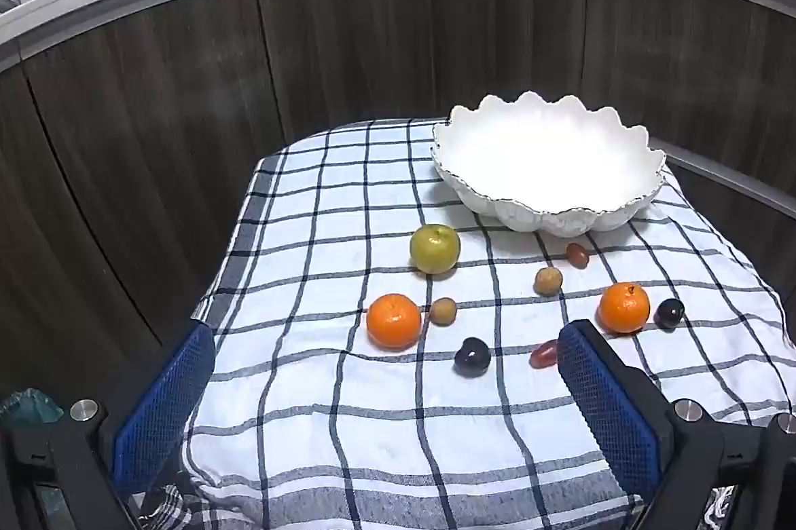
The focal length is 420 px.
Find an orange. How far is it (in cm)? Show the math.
Position in the image: (392, 316)
Endpoints: (394, 294), (394, 349)
Span in pixels = 349 − 294 = 55 px
Real span ≈ 4.4 cm
Distance from the camera = focal length × real span ÷ span in pixels = 420 × 4.4 ÷ 55 = 33.6 cm
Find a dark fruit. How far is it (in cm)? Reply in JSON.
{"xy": [471, 359], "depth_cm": 28.9}
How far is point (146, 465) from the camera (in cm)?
6.2
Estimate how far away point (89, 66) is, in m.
0.47
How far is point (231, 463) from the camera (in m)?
0.23
